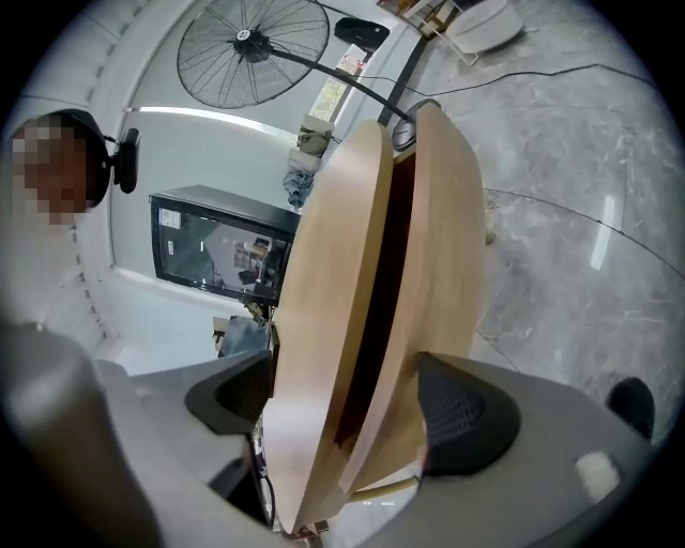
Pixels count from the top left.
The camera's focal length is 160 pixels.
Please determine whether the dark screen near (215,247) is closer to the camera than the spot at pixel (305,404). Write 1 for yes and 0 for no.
0
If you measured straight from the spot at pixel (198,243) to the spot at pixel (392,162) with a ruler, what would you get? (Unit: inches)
~27.9 in
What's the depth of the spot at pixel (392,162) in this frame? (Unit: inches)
~5.2 in
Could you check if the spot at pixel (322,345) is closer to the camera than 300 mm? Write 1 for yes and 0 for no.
1
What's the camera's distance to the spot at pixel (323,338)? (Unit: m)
~0.147 m
